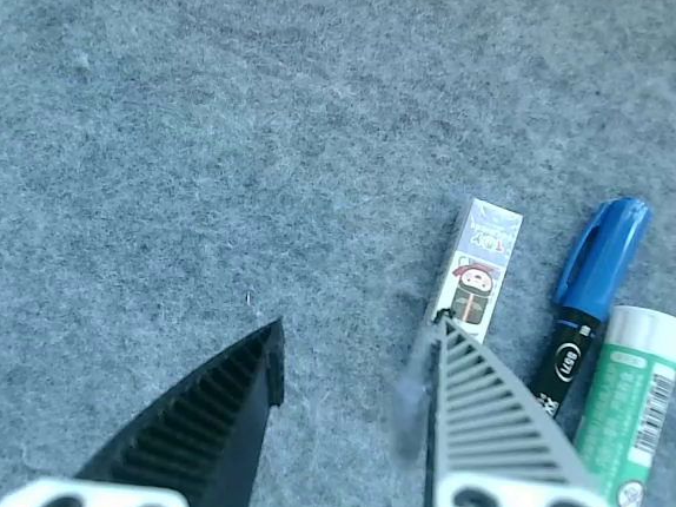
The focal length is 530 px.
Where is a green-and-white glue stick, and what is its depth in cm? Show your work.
Pixel: (625, 402)
Endpoints: (602, 487), (652, 310)
Span in the image = √((652 − 602)² + (487 − 310)²) = 184 px
Actual span ≈ 5.5 cm
Distance from the camera = focal length × actual span ÷ span in the image = 530 × 5.5 ÷ 184 = 15.8 cm
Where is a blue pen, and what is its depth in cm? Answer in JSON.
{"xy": [588, 288], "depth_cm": 17.2}
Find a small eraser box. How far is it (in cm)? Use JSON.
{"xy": [476, 272], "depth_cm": 16.7}
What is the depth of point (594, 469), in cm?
15.6
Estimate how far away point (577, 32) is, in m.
0.199
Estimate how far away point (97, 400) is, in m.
0.168
